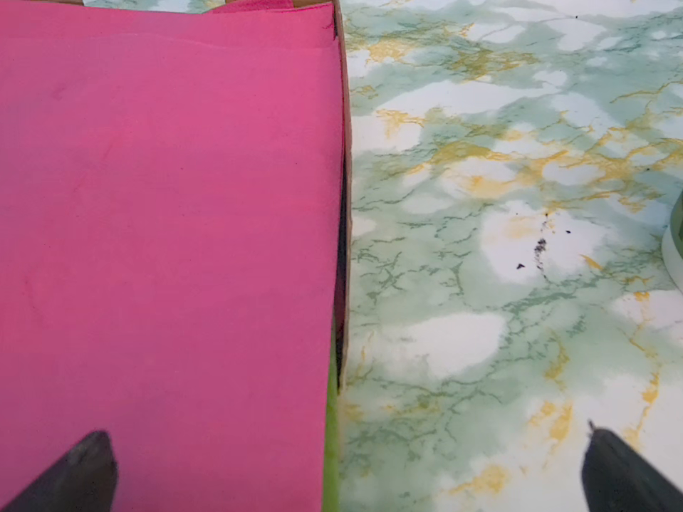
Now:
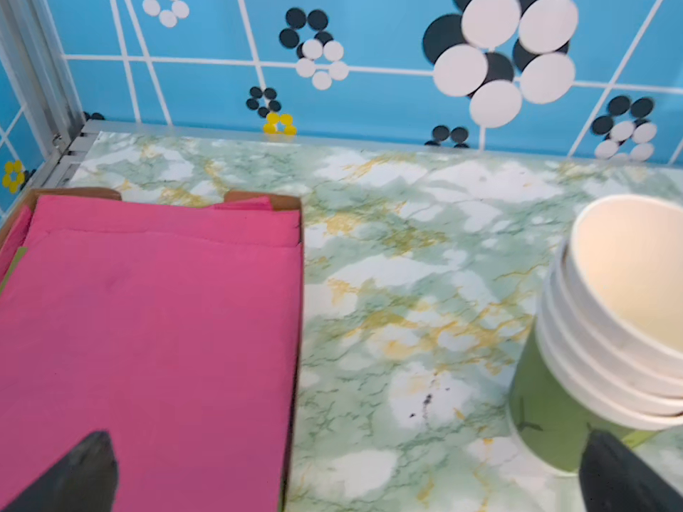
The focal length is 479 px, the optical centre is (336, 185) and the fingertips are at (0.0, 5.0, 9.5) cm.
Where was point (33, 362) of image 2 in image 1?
out of view
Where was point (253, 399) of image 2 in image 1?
[282, 227]
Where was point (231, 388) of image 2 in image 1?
[244, 211]
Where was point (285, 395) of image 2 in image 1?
[330, 223]
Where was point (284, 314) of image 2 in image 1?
[320, 124]
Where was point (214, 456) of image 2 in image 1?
[219, 299]
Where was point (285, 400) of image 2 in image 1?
[331, 230]
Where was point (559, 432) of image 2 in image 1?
out of view
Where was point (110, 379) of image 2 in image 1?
[55, 203]
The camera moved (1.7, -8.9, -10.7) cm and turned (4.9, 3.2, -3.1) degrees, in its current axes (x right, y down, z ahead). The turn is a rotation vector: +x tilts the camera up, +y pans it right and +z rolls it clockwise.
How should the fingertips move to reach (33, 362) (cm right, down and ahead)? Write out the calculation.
Same point in image 1: out of view, so can't triangulate
Estimated depth ~ 27.5 cm
Right of the camera ~ -17.5 cm
Down from the camera ~ 9.6 cm
From the fingertips = (right, down, depth) - fingertips = (-17.5, 9.6, 27.5) - (0.0, 5.0, 9.5) = (-17.5, 4.6, 18.0) cm
If I closed now, would that point be between the fingertips? no
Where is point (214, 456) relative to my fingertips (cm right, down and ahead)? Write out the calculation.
Same point in image 1: (219, 299)
Lens distortion: small, but non-square pixels can throw off triangulation
Estimated depth ~ 24.7 cm
Right of the camera ~ -6.4 cm
Down from the camera ~ 13.2 cm
From the fingertips = (right, down, depth) - fingertips = (-6.4, 13.2, 24.7) - (0.0, 5.0, 9.5) = (-6.4, 8.2, 15.2) cm
If I closed now, would that point be between the fingertips? no
